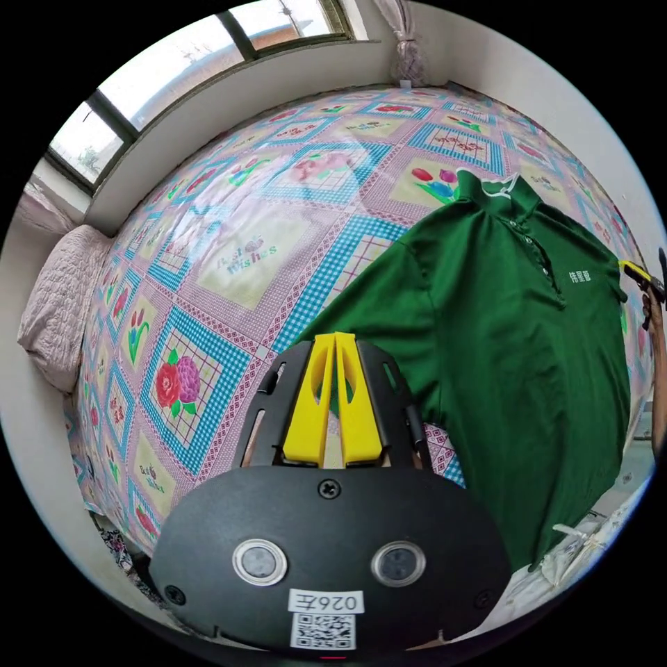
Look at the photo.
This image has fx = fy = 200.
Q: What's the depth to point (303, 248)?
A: 28.6cm
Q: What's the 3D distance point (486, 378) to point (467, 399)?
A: 3.5cm
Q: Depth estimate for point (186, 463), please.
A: 24.3cm
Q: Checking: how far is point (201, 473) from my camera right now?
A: 23.5cm
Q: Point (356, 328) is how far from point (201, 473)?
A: 34.8cm
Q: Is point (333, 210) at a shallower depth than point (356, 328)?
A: No
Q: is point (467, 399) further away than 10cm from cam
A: Yes
